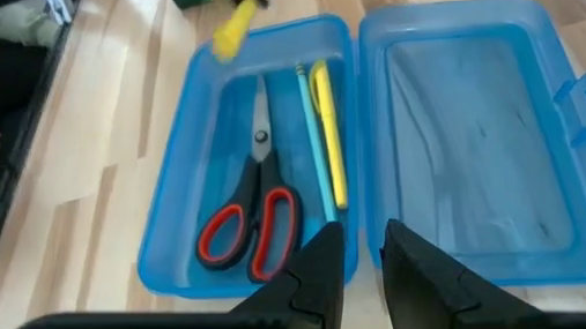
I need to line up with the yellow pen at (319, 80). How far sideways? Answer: Left 1.7 cm.
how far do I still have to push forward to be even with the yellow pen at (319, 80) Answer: About 21.6 cm.
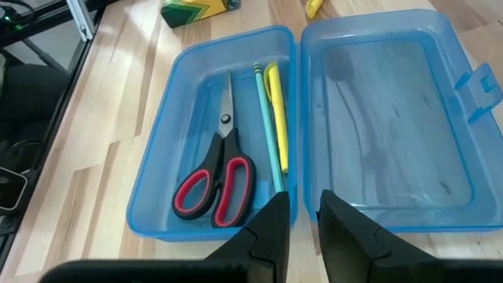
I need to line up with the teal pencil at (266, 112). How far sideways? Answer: Left 1.9 cm.
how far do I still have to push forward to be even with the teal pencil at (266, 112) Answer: About 17.4 cm.
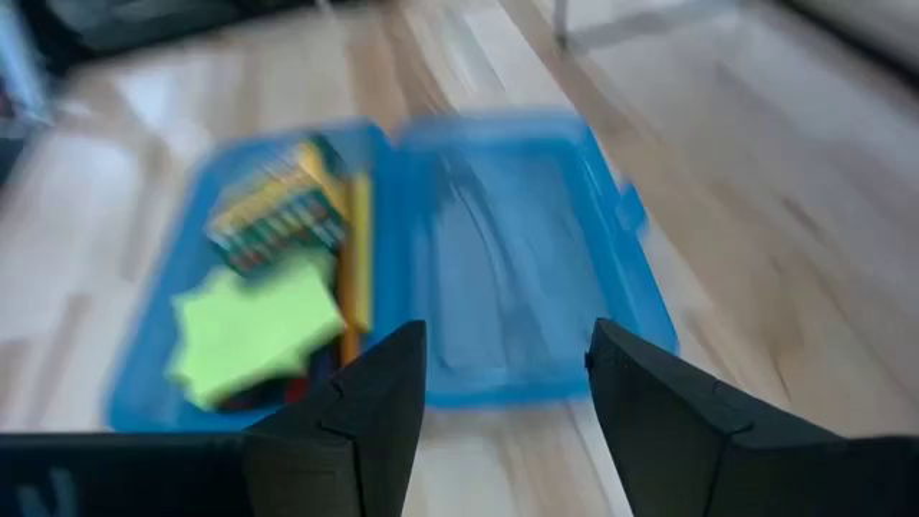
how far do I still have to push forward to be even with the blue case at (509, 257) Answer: About 18.2 cm.
